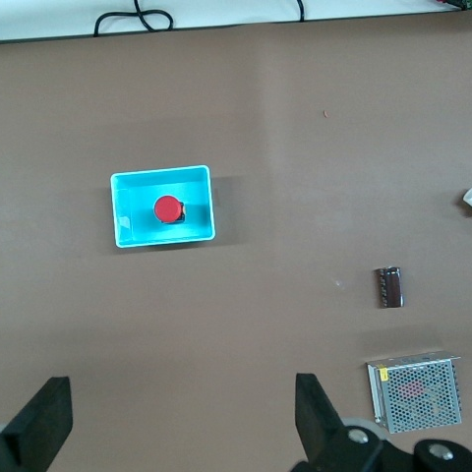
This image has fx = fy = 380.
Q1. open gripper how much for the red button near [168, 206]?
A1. I'd say 3.9 cm.

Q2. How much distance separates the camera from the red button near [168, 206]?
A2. Its depth is about 53.9 cm.

